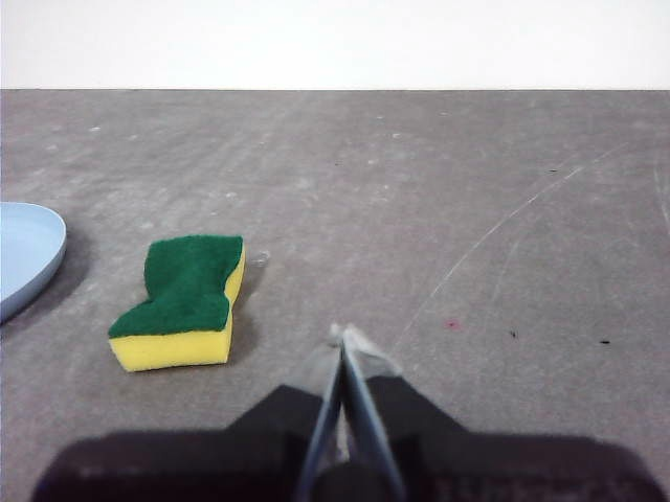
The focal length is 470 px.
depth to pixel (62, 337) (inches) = 12
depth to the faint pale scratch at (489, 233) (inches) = 15
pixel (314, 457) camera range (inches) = 3
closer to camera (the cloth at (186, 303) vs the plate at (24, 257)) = cloth
